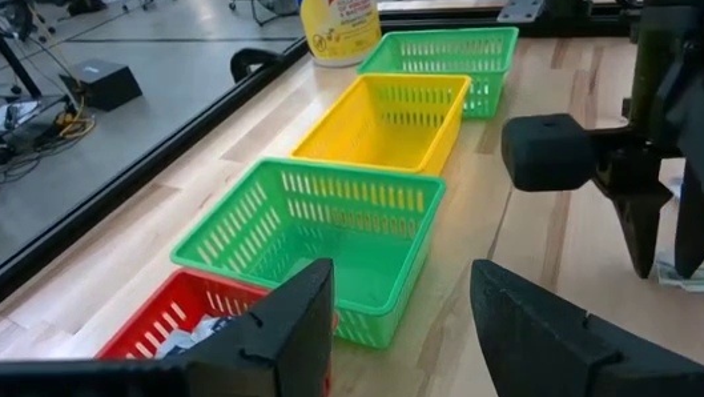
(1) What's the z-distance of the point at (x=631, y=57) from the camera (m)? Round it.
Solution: 0.48
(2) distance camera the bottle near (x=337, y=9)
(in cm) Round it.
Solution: 56
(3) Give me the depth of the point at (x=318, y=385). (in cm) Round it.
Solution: 9
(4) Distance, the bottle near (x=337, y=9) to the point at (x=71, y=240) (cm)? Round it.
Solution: 40
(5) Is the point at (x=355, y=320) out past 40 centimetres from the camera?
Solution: nope
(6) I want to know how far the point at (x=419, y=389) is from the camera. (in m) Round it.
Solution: 0.23
